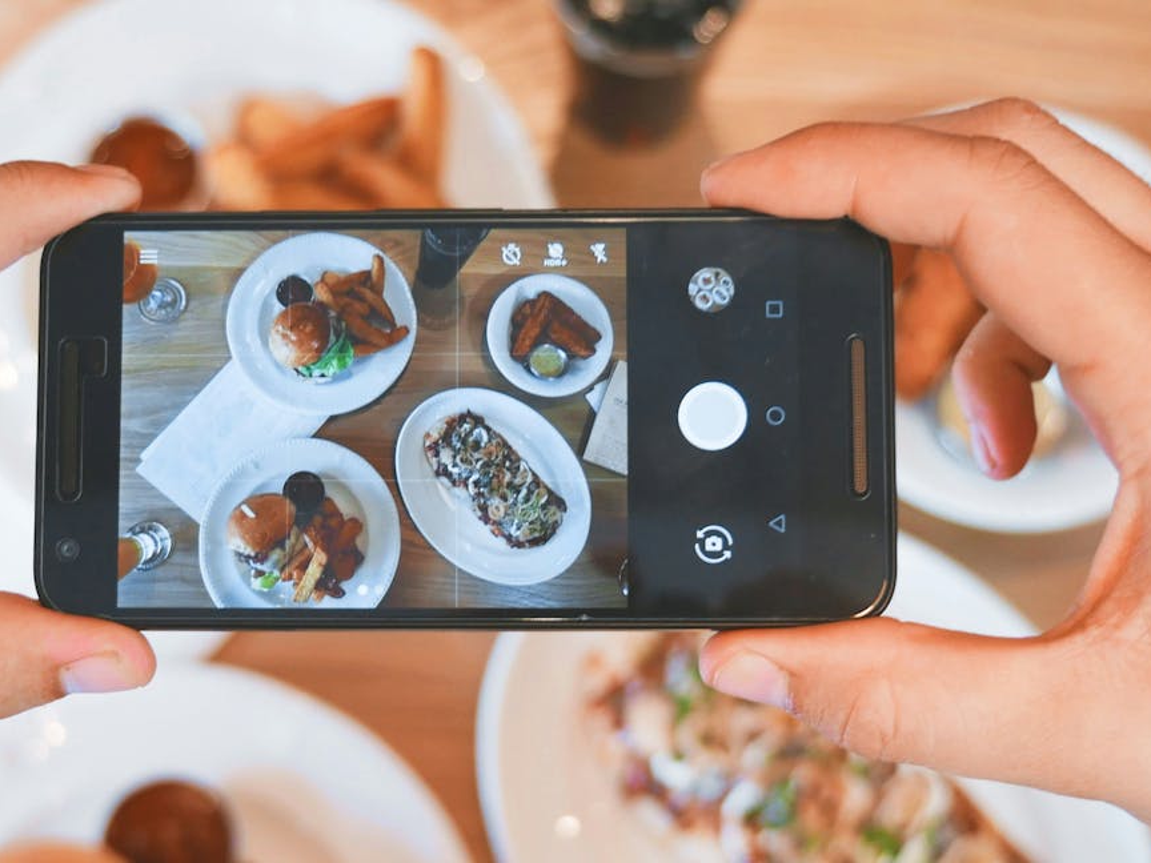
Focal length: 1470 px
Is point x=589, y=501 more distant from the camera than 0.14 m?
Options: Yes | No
Yes
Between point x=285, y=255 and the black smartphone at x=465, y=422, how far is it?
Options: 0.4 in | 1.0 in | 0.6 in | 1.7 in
1.7 in
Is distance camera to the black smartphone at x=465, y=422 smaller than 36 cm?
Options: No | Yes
Yes
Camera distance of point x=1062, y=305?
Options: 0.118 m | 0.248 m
0.248 m
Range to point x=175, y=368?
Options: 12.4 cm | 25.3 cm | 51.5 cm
25.3 cm
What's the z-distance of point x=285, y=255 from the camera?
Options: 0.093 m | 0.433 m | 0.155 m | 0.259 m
0.259 m
